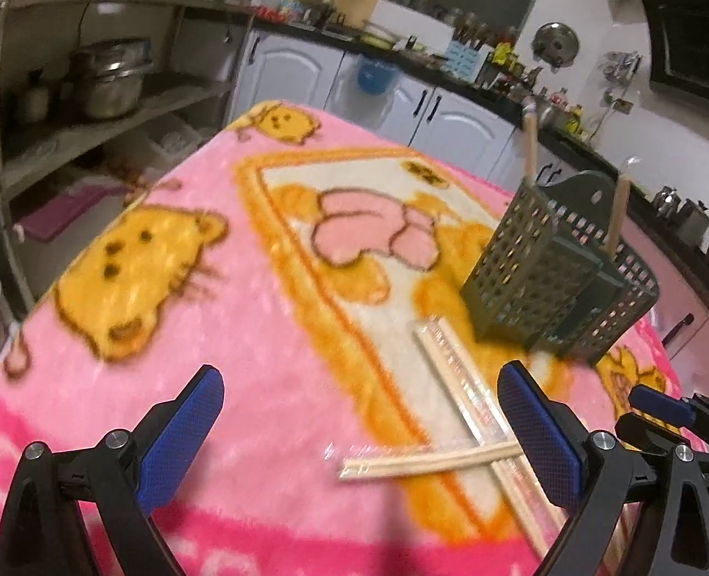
Query: The point at (x=425, y=246) and the point at (x=141, y=312): which one is nearer to the camera?
Result: point at (x=141, y=312)
Query: Which object lies further away from the lens, the point at (x=116, y=418) or the point at (x=269, y=90)?
Result: point at (x=269, y=90)
Query: Of the point at (x=241, y=108) and the point at (x=291, y=469), which sits deeper in the scene?
Result: point at (x=241, y=108)
Query: Taking depth into account, what's the distance between the point at (x=425, y=246) and the point at (x=307, y=48) in metres?
Result: 1.257
